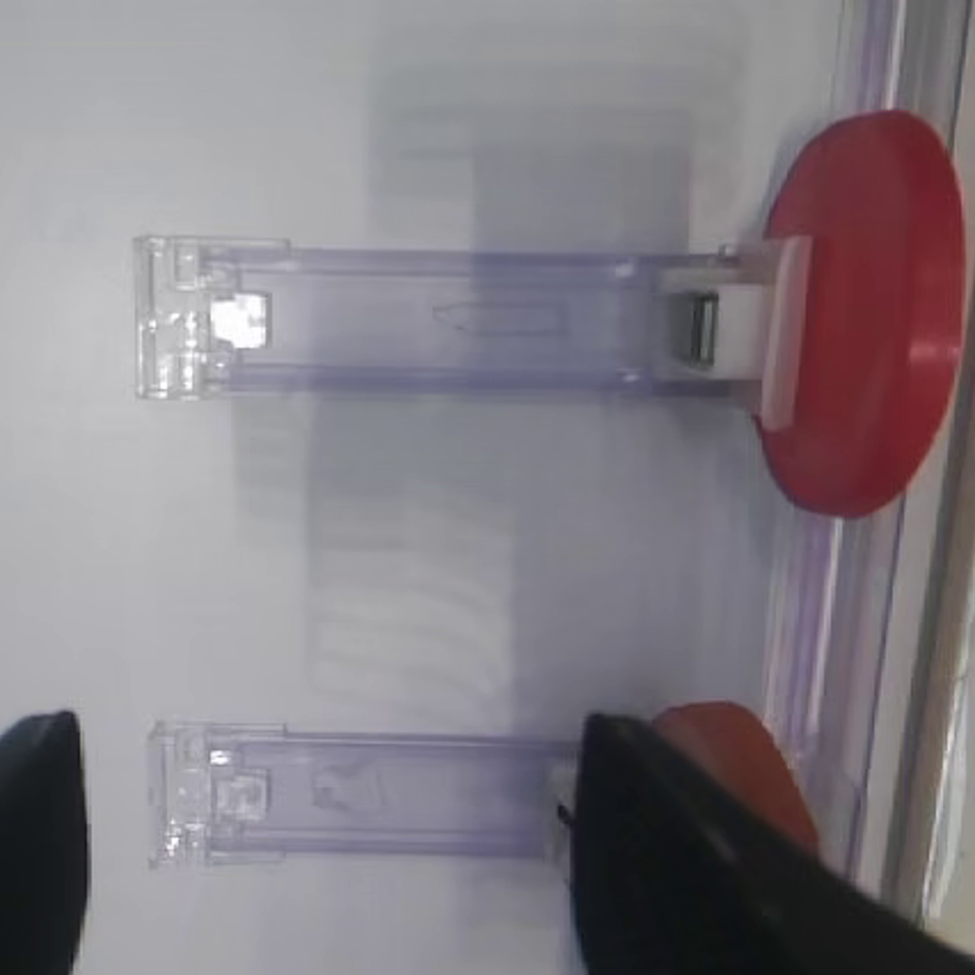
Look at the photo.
Tip to tip, the red slice measures about 7.6 cm.
